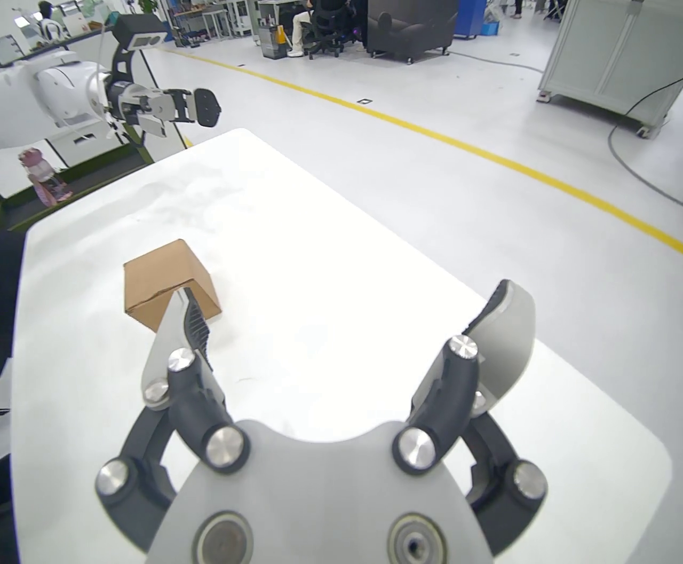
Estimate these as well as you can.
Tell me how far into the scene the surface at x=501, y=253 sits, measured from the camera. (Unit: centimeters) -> The depth is 115.1 centimeters.
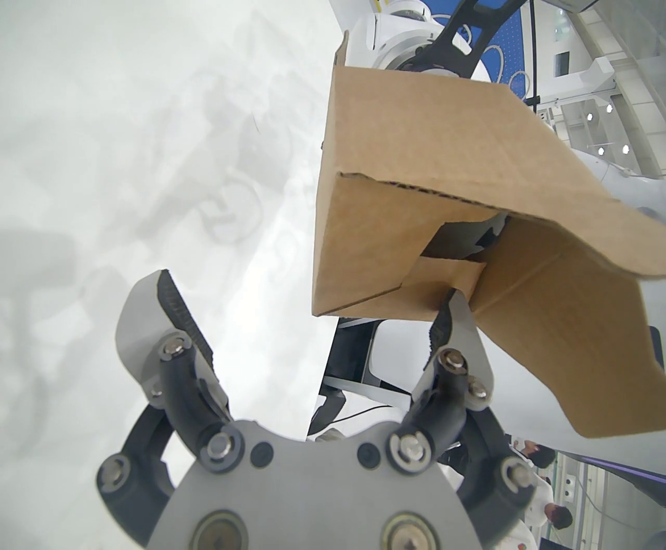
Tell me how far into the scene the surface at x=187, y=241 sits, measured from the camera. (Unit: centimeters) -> The depth is 22.6 centimeters.
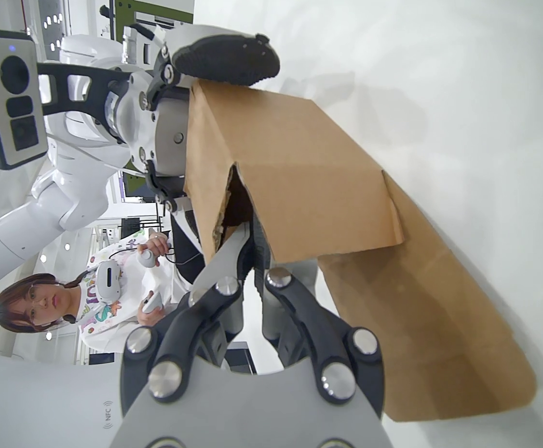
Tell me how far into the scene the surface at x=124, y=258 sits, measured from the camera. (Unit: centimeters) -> The depth is 86.8 centimeters.
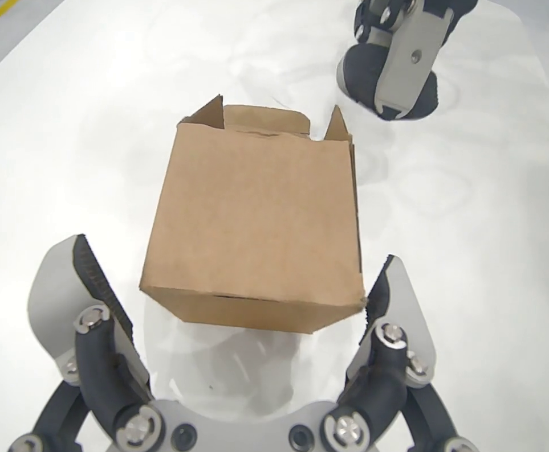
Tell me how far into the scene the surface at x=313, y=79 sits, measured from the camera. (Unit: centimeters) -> The depth is 27.7 centimeters.
